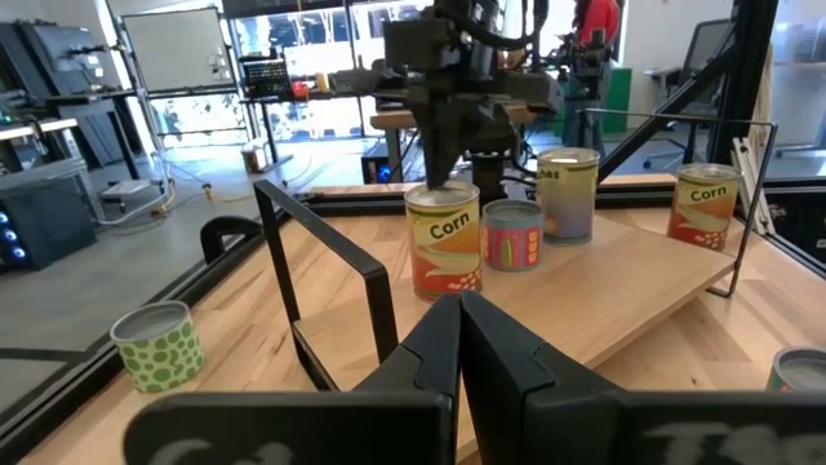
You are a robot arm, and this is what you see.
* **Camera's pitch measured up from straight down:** 65°
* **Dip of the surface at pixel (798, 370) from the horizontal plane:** 16°
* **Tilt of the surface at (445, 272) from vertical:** 6°
